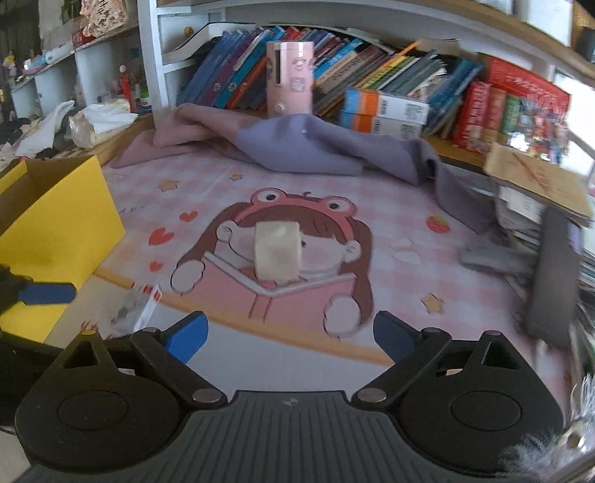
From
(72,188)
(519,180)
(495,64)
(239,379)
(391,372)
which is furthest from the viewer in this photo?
(495,64)

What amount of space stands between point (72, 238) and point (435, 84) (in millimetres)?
608

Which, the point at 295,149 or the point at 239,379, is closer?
the point at 239,379

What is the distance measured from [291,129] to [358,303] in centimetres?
28.3

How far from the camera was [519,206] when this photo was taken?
26.3cm

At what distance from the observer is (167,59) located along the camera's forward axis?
0.476 meters

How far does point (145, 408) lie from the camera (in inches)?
1.79

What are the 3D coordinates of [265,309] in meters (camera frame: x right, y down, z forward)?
(-0.029, 0.062, 0.251)

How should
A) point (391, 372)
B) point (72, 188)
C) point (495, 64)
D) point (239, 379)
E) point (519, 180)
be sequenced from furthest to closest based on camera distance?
point (495, 64)
point (519, 180)
point (72, 188)
point (239, 379)
point (391, 372)

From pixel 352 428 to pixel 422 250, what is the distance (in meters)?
0.302

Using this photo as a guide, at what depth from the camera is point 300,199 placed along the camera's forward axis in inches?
15.00

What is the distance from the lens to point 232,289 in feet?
0.876

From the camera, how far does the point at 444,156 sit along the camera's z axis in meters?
0.436

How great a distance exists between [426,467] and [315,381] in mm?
183

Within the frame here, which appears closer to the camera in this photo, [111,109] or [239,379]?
[239,379]

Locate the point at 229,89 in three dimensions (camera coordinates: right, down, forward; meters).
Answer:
(-0.148, -0.338, 0.548)

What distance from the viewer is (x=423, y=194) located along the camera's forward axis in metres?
0.403

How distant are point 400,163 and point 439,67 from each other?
8.85 inches

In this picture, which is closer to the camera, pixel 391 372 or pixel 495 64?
pixel 391 372

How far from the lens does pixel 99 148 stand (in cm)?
45.9

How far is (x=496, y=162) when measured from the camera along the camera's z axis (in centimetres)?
31.4

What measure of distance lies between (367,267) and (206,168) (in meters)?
0.313

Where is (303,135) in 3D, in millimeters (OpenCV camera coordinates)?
(10, -165, 413)
